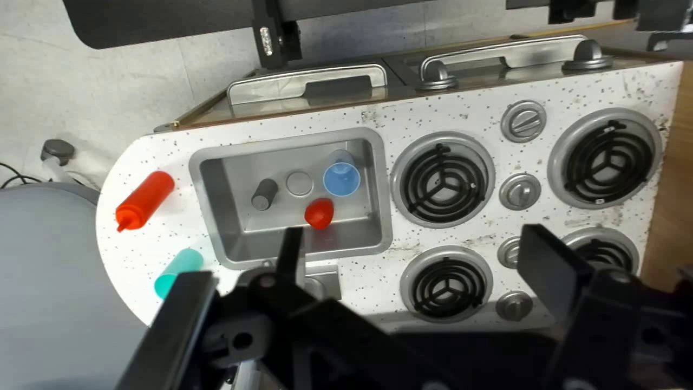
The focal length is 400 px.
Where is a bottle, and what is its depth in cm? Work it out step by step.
Position in the image: (143, 202)
Opposite edges: (132, 192), (153, 212)
Size in the image = √((153 − 132)² + (212 − 192)²) = 29 px
Real size ≈ 3.3 cm
Distance = focal length × real size / size in the image = 400 × 3.3 / 29 = 45.5 cm
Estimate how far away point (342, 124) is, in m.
0.487
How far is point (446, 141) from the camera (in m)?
0.485
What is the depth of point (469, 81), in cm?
51.4
